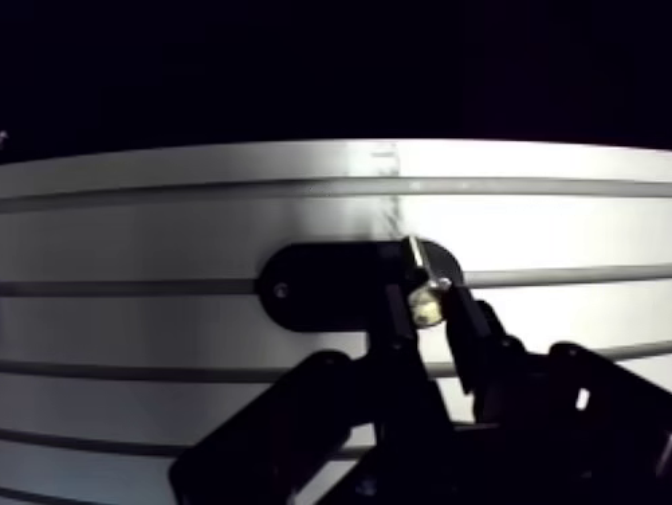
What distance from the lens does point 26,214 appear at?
0.851 feet

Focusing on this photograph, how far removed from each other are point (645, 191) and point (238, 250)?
23.9 centimetres

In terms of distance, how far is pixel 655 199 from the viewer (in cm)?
26.4

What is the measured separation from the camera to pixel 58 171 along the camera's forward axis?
10.12 inches

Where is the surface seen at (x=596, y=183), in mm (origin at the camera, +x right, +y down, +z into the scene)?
(149, -40, 267)

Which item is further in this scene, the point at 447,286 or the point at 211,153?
the point at 211,153

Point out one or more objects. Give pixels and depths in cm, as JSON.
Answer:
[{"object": "black oval holder plate", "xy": [319, 285], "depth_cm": 25.7}, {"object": "small shiny bolt", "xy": [424, 288], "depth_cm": 17.8}]

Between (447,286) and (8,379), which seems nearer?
(447,286)

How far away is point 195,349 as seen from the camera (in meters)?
0.271

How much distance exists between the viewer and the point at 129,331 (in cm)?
26.9

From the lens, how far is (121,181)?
25.9cm

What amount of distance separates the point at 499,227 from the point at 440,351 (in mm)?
74

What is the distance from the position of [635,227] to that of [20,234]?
36.0 centimetres

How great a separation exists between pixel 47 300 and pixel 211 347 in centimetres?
10.3

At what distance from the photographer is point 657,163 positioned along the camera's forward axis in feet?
0.857

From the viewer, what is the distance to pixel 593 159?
0.260 meters

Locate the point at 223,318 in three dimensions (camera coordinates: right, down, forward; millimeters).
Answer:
(-60, 35, 269)

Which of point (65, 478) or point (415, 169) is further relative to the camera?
point (65, 478)
